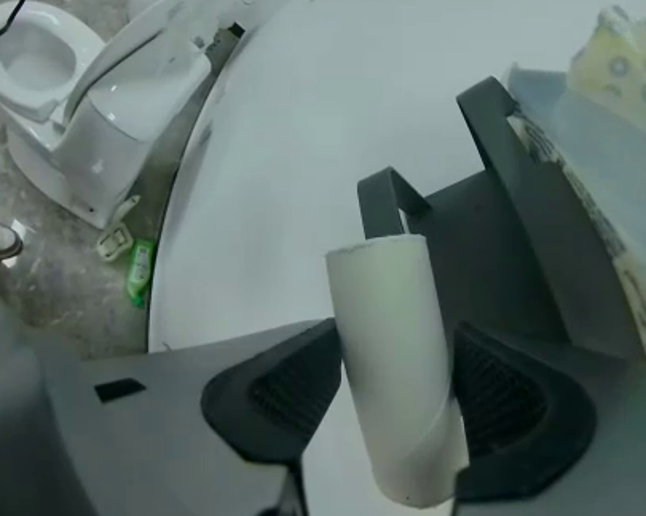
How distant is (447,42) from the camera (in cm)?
18.2

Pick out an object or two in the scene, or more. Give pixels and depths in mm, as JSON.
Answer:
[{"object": "holder", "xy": [523, 212], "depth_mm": 70}, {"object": "old roll", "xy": [391, 355], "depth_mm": 96}]

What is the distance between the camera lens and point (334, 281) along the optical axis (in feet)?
0.351

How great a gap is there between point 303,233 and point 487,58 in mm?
283

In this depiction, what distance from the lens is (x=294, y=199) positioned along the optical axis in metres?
0.317

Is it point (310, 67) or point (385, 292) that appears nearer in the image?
point (385, 292)

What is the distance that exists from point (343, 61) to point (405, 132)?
0.239m

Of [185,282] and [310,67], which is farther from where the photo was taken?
[185,282]

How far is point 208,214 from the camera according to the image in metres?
0.542

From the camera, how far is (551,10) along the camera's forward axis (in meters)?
0.087

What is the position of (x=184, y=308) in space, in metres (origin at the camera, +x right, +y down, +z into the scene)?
(-0.306, 0.117, 0.536)

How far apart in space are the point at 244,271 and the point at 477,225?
0.320 meters

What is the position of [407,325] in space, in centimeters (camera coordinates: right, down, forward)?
(3.3, 2.9, 9.5)

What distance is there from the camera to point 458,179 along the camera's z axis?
0.530 ft

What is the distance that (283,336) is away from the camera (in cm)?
9.4

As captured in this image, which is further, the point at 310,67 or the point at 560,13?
the point at 310,67

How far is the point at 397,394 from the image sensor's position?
0.315 ft

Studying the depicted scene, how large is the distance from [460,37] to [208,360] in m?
0.348
